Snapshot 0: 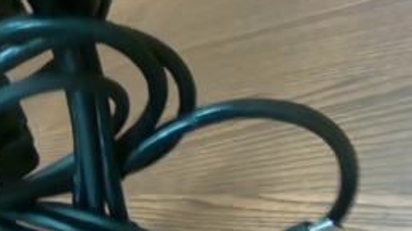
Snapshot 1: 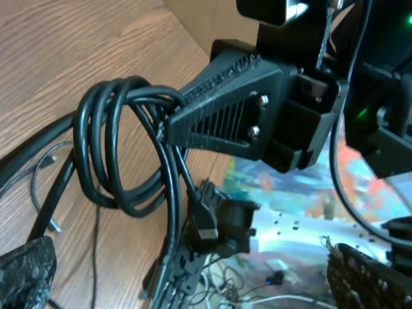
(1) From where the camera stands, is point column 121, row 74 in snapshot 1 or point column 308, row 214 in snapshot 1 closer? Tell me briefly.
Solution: The nearer one is point column 121, row 74 in snapshot 1.
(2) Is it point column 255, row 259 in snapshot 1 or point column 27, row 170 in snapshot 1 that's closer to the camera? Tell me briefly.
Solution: It's point column 27, row 170 in snapshot 1.
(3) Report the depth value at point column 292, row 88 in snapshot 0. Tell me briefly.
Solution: Point column 292, row 88 in snapshot 0 sits about 55.1 centimeters away.
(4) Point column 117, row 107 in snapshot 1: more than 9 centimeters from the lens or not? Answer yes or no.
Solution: yes
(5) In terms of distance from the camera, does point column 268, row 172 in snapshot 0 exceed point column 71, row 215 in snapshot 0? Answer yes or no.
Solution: yes
